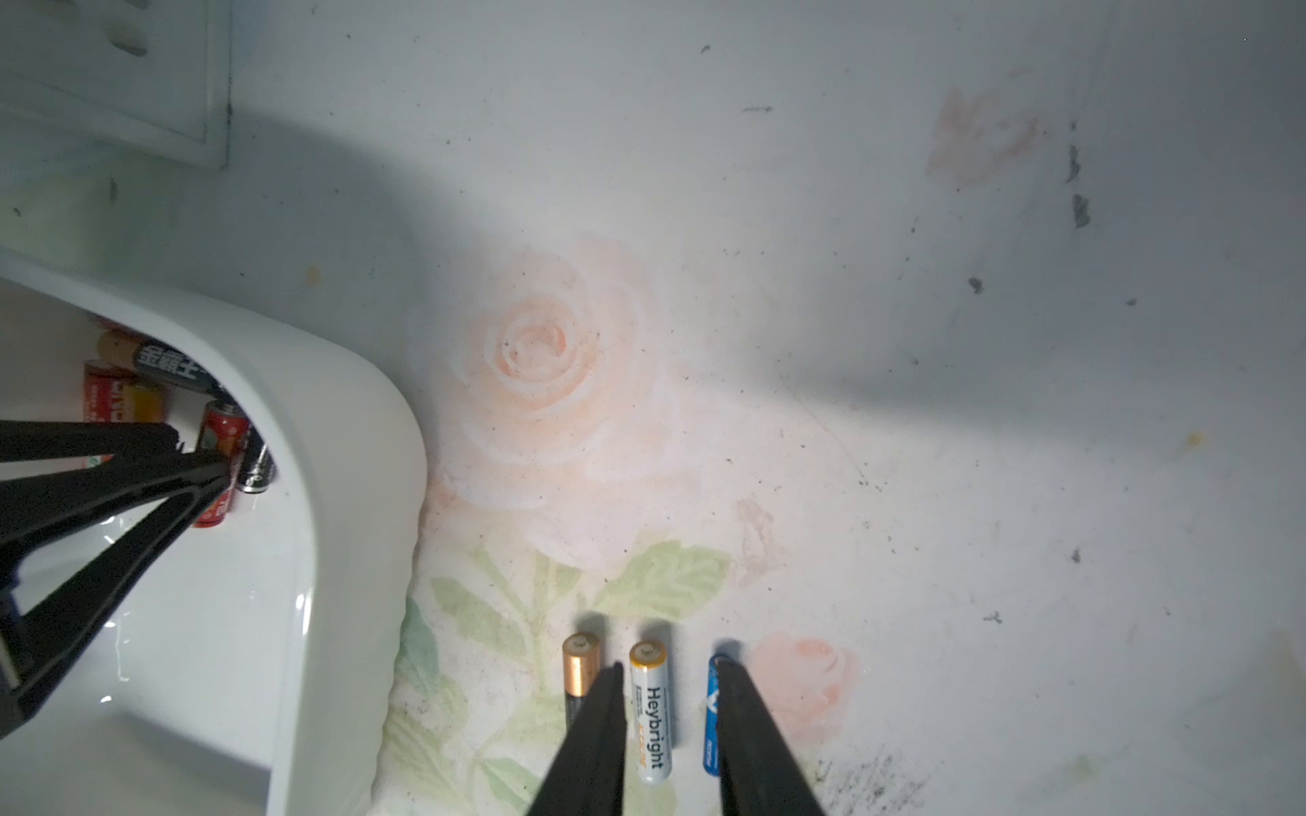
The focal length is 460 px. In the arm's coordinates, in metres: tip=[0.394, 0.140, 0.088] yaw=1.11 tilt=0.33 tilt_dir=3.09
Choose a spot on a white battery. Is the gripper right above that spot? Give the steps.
White battery: at (650, 695)
Going straight down, the gripper lands at: (686, 531)
Gap right in the picture ≈ -0.012 m
Gap up in the picture ≈ -0.055 m
Picture right, in the arm's axes = (cos(yaw), sin(yaw)) = (cos(1.11), sin(1.11)) = (0.445, 0.896)
Picture up, in the arm's axes = (-sin(yaw), cos(yaw)) = (-0.896, 0.445)
Move = gap right × picture right + gap up × picture up = -0.012 × (0.445, 0.896) + (-0.055) × (-0.896, 0.445) = (0.044, -0.035) m
Target = tip + move = (0.394, 0.140) + (0.044, -0.035) = (0.438, 0.105) m
Distance to move = √(0.044² + (-0.035)²) = 0.056 m
Lined up (within 0.02 m)? 0.056 ≥ 0.02, so no
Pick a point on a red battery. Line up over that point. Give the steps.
Red battery: at (224, 429)
Going straight down, the gripper lands at: (686, 531)
Gap right in the picture ≈ -0.161 m
Gap up in the picture ≈ 0.035 m
Picture right, in the arm's axes = (cos(yaw), sin(yaw)) = (cos(1.11), sin(1.11)) = (0.445, 0.896)
Picture up, in the arm's axes = (-sin(yaw), cos(yaw)) = (-0.896, 0.445)
Move = gap right × picture right + gap up × picture up = -0.161 × (0.445, 0.896) + 0.035 × (-0.896, 0.445) = (-0.103, -0.129) m
Target = tip + move = (0.394, 0.140) + (-0.103, -0.129) = (0.291, 0.011) m
Distance to move = √((-0.103)² + (-0.129)²) = 0.165 m
Already lined up (within 0.02 m)? 0.165 ≥ 0.02, so no
